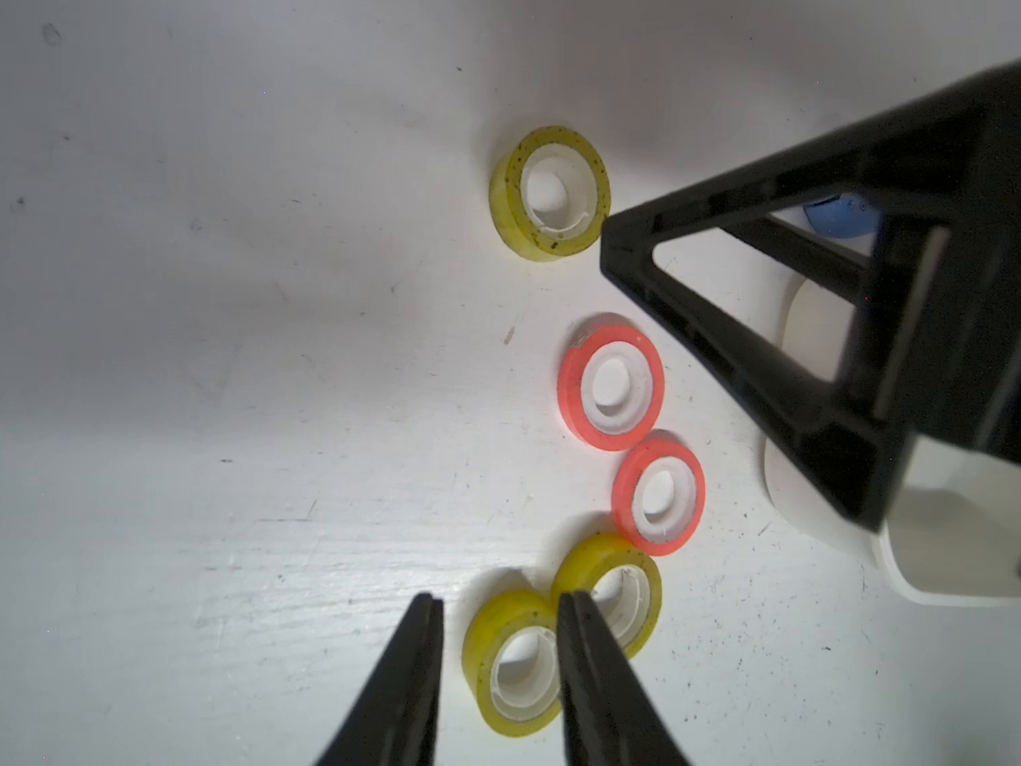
- What does the yellow roll at (545, 236) measure across, in inches? Number only.
= 2.0
